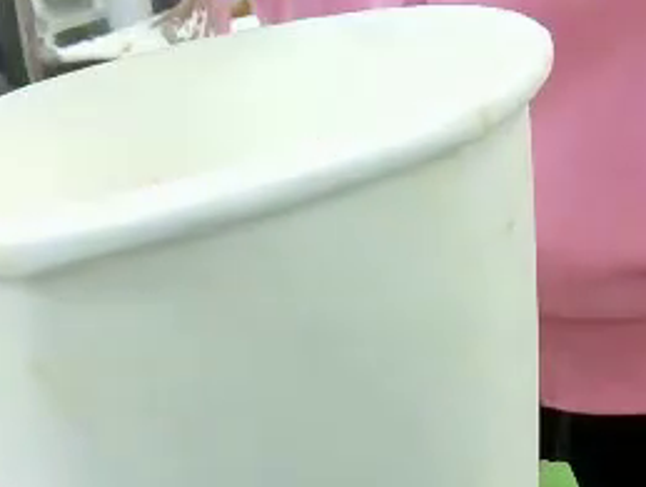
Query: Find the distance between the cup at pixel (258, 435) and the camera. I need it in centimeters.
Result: About 7.5 centimeters
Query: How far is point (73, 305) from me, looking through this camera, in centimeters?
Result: About 6.9 centimeters
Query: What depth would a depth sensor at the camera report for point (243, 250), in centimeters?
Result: About 6.7 centimeters
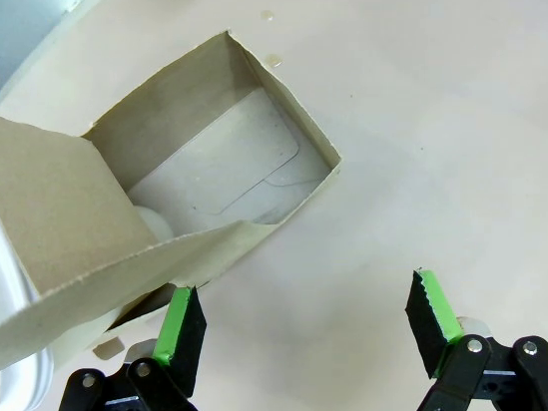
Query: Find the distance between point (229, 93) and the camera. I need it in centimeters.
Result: About 22.7 centimeters
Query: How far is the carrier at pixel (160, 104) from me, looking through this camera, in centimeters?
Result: About 18.8 centimeters
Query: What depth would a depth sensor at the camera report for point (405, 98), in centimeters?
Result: About 23.1 centimeters
